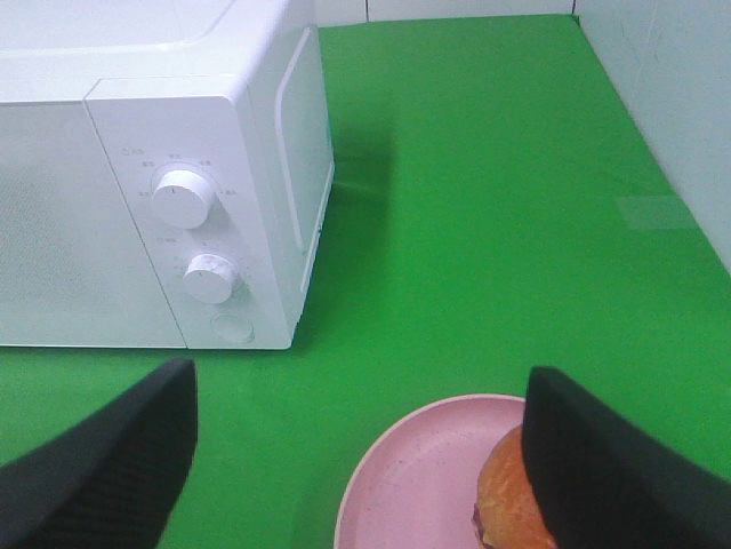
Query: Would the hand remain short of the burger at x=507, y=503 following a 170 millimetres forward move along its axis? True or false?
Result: False.
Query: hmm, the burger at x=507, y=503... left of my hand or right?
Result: Right.
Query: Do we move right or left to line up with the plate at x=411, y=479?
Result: Right.
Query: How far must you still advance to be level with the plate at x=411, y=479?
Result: 0.211 metres.
